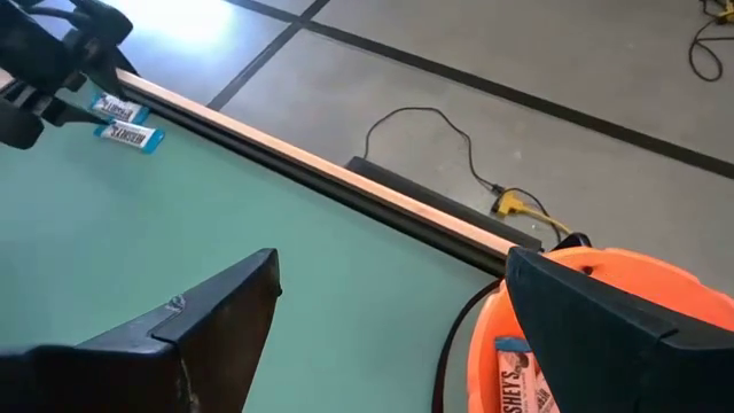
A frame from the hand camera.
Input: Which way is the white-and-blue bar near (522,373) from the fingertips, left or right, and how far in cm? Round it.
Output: right by 12
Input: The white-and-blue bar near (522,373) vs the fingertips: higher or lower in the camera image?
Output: lower
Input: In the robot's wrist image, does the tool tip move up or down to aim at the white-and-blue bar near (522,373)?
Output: down
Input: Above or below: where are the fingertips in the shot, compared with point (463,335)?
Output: above
